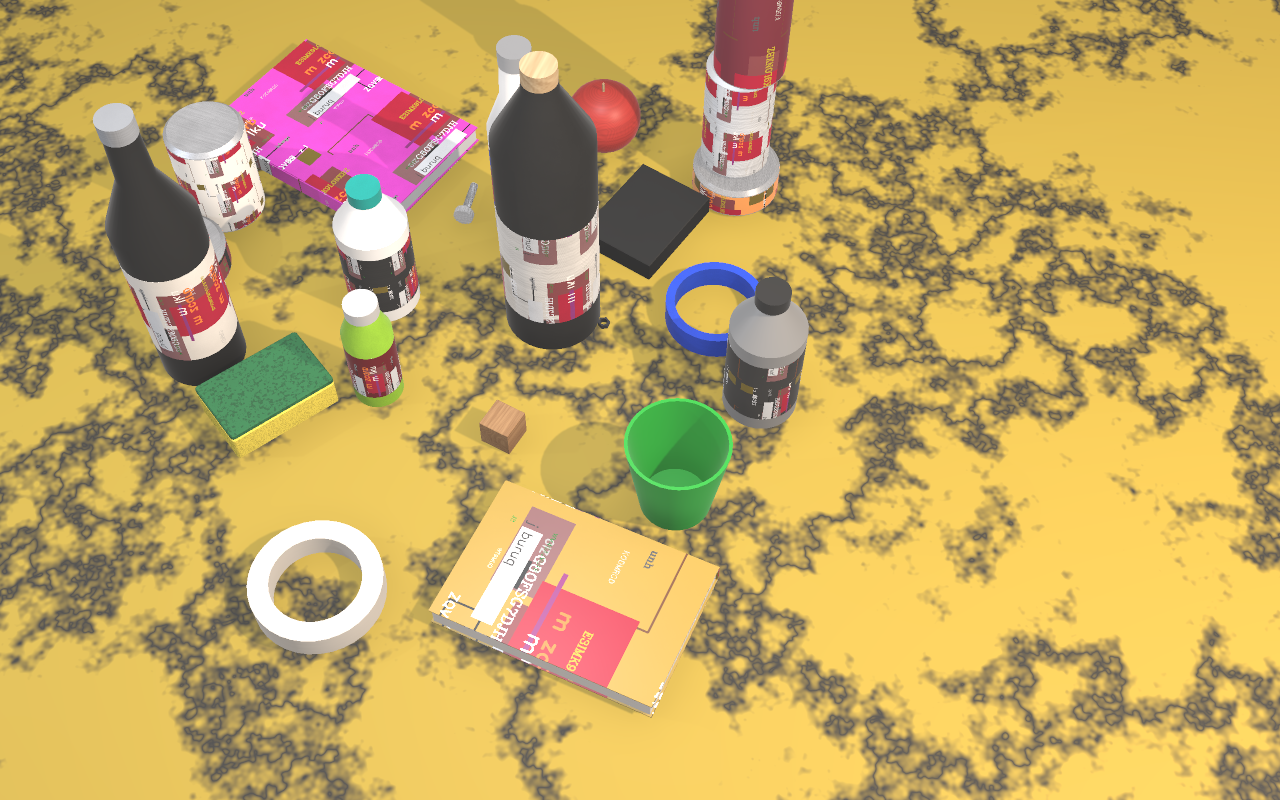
**Question:** What's the depth of the bottle seen at (377, 246) in this frame? Use m. Round it. Just the number.
**Answer:** 1.3

**Question:** Give me the range from the camera to the sponge seen at (267, 394). Use m. Round it. Just the number.
**Answer:** 1.3

**Question:** depth of the book seen at (576, 597)
Use m. Round it. Just the number.
**Answer:** 1.2

**Question:** Is the box seen at (648, 220) less than 0.81 m out from the lens? Yes or no?
**Answer:** No

**Question:** Compare the depth of pixel (257, 572) and pixel (1104, 73). Which is farther?
**Answer:** pixel (1104, 73)

**Question:** distance from camera to pixel (638, 439)? Use m. Round it. Just the number.
**Answer:** 1.3

